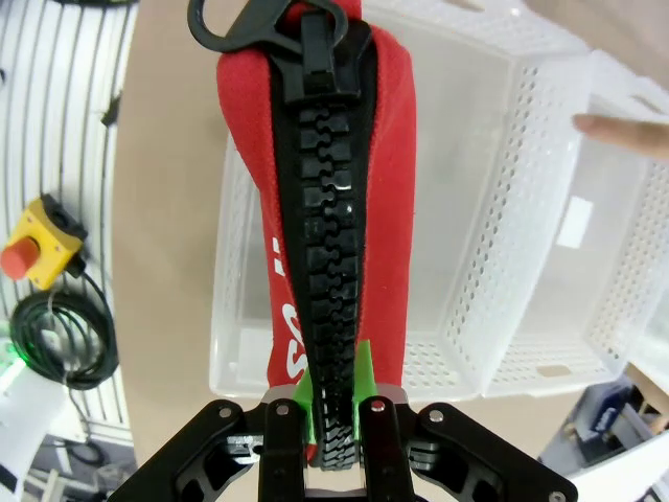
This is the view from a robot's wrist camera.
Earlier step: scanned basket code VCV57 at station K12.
What distance separates the spot at pixel (31, 85) from the camera? (Unit: centimeters) Number only. 29.6
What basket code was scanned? Basket code VCV57
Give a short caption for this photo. Gripper holding a red zippered item
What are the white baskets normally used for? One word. Storage
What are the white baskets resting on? They are resting on a plain tan surface.
Can you tell how far the pouch at (339, 200) is from the camera? (Unit: centimeters) Number only. 9.1
dist the spot at pixel (592, 281) to the pouch at (339, 200)? (Unit: centimeters) Number only. 39.6
What depth does the camera see the spot at pixel (470, 385) at? (Unit: centimeters) Number only. 29.0
